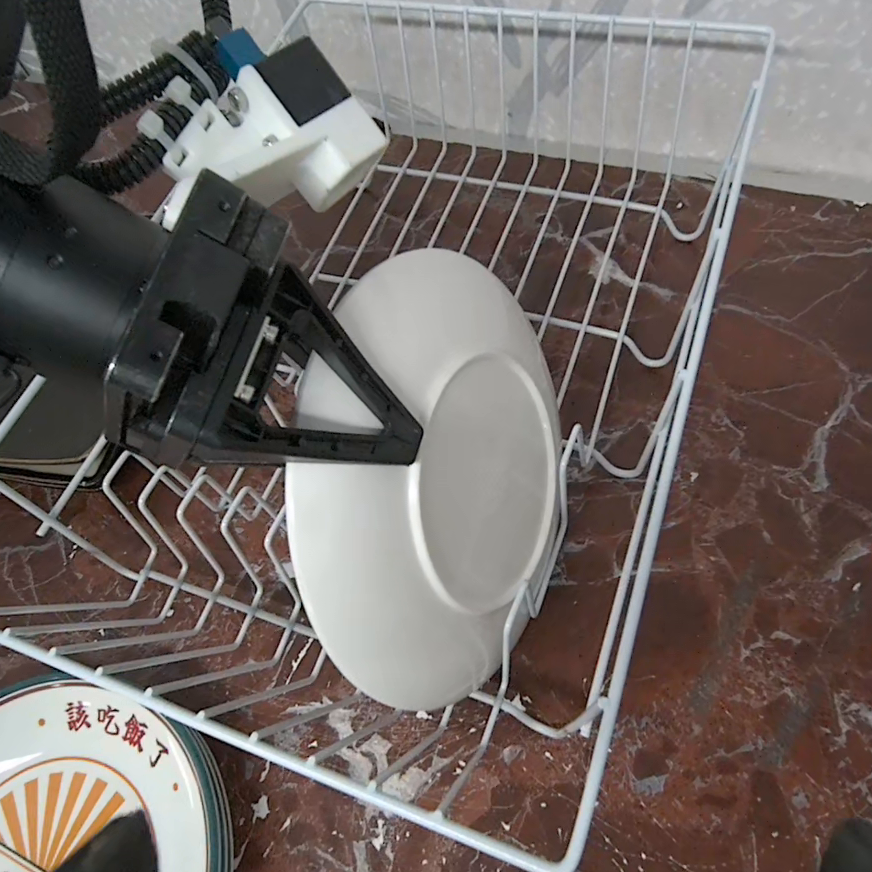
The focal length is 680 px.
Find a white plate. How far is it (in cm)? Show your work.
Position in the image: (427, 522)
Endpoints: (359, 689), (493, 275)
Size in pixels = √((493 - 359)² + (689 - 275)²) = 435 px
Actual size ≈ 18.2 cm
Depth = focal length × actual size / size in pixels = 680 × 18.2 / 435 = 28.5 cm
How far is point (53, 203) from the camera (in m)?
0.193
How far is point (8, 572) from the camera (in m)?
0.444
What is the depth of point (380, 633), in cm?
26.7
